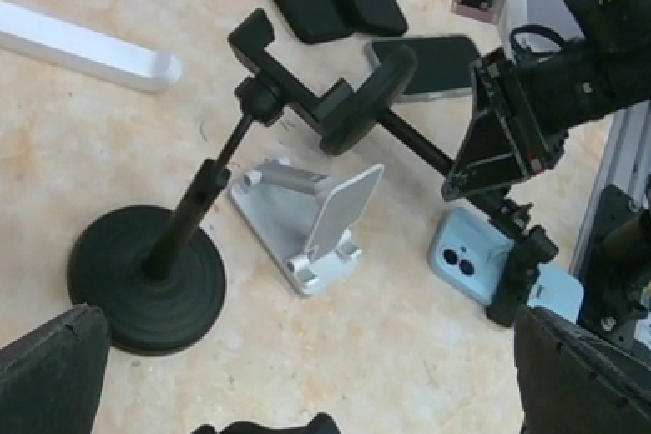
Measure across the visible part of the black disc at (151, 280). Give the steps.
Actual size: about 11.0 cm
Opposite edges: (95, 222), (204, 335)
Apparent size = sqrt((204 - 95)^2 + (335 - 222)^2) = 157 px
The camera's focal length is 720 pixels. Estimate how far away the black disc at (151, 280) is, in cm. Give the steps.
Distance from the camera = focal length * actual size / apparent size = 720 * 11.0 / 157 = 50.4 cm
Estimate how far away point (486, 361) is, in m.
0.619
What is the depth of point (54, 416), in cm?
11.9
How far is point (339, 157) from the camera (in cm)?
65.4
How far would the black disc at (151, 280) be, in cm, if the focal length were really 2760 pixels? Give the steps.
Distance from the camera = focal length * actual size / apparent size = 2760 * 11.0 / 157 = 193.4 cm
